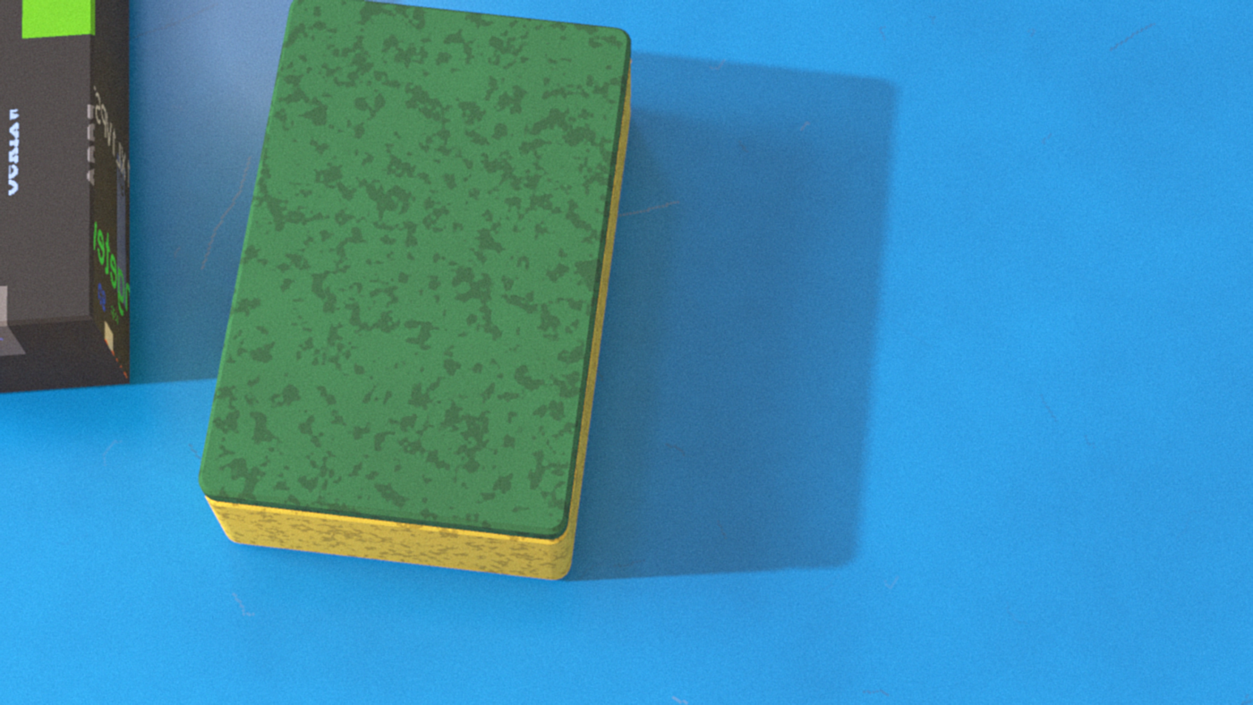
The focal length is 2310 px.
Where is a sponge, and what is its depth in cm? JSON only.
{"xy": [422, 289], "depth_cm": 47.5}
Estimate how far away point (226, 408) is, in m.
0.465
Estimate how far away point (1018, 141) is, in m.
0.528
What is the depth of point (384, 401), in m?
0.466
